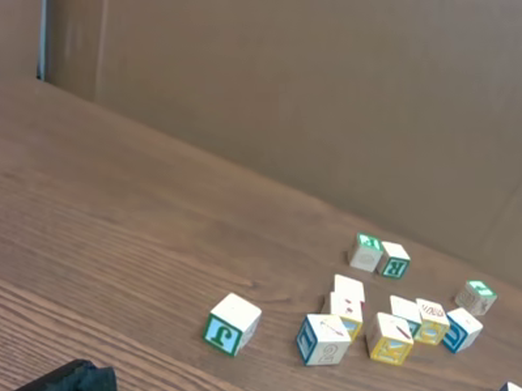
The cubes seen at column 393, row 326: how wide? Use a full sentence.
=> The span of the cubes seen at column 393, row 326 from edge to edge is 4.0 centimetres.
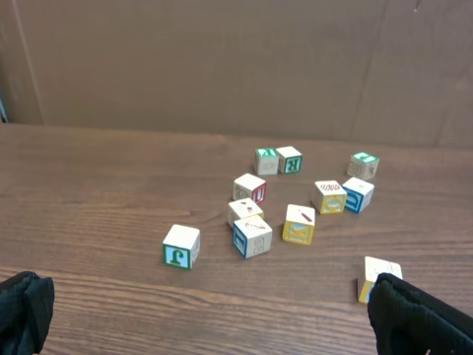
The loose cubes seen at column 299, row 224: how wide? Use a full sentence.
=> The span of the loose cubes seen at column 299, row 224 from edge to edge is 3.1 centimetres.
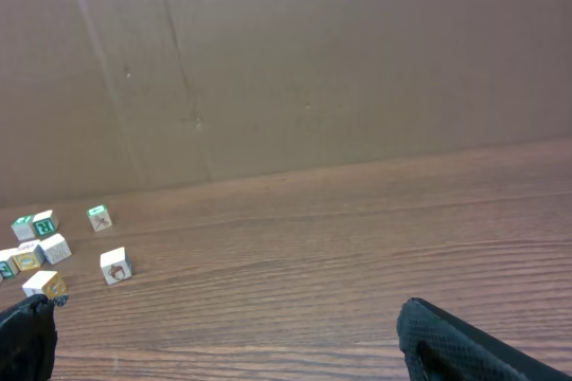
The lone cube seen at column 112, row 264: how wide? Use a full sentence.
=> The span of the lone cube seen at column 112, row 264 from edge to edge is 3.6 centimetres.
